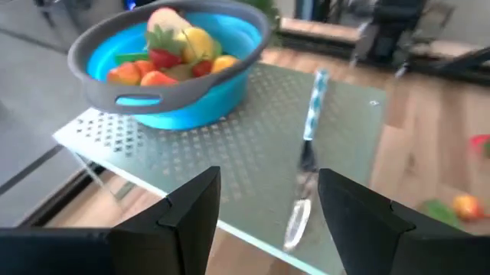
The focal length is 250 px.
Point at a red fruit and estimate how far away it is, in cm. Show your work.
Position in the image: (201, 69)
Edges: (191, 71), (212, 65)
Size in pixels = sqrt((212 - 191)^2 + (71 - 65)^2) = 22 px
Physical size ≈ 2.2 cm
Distance = focal length * physical size / size in pixels = 250 * 2.2 / 22 = 25.0 cm
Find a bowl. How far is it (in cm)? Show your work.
Position in the image: (215, 95)
Edges: (69, 65), (251, 65)
Size in pixels = 251 - 69 = 182 px
Physical size ≈ 16.1 cm
Distance = focal length * physical size / size in pixels = 250 * 16.1 / 182 = 22.1 cm
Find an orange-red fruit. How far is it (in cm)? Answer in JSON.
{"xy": [467, 206], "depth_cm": 33.3}
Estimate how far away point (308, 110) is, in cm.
27.9
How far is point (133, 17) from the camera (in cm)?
30.4
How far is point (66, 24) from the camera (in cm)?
304.1
